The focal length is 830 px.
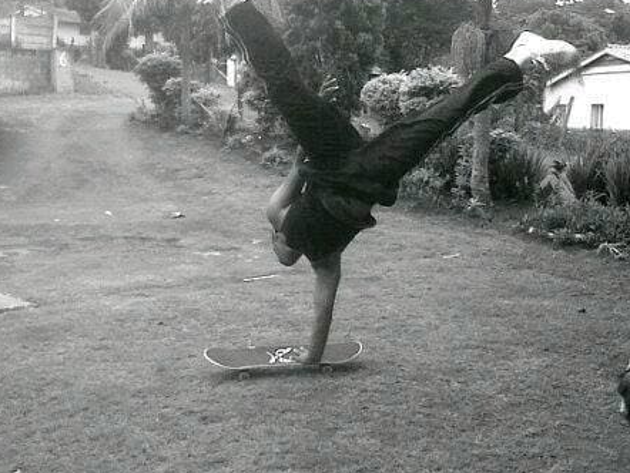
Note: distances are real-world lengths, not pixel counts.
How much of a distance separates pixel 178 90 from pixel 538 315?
13.7 metres

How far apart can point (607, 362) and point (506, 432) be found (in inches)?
70.2

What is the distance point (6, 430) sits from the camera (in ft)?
15.2

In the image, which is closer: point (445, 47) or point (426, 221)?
point (426, 221)

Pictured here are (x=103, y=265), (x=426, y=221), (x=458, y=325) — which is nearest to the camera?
(x=458, y=325)

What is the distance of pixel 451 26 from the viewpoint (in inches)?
1184

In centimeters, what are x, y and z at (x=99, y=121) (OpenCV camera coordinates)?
(-547, -290, 2085)

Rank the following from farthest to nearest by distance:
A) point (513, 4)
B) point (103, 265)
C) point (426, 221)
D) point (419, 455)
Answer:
point (513, 4)
point (426, 221)
point (103, 265)
point (419, 455)

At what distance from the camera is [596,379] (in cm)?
573

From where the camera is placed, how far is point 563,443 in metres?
4.59

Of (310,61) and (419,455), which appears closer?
(419,455)

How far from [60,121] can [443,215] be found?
38.8ft

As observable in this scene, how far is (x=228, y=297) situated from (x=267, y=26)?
12.7ft

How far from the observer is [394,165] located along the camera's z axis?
4803 mm

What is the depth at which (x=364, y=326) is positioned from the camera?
6.99m

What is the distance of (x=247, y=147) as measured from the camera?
57.4ft

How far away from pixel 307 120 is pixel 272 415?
175 cm

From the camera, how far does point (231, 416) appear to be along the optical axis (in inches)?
192

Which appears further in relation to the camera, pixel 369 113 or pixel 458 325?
pixel 369 113

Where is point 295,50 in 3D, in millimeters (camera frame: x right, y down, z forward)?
(-400, -3863, 17128)

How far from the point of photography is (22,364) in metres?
5.76

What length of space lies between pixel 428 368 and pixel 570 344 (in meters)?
1.43

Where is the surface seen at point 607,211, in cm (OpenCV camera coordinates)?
(356, -30, 1005)
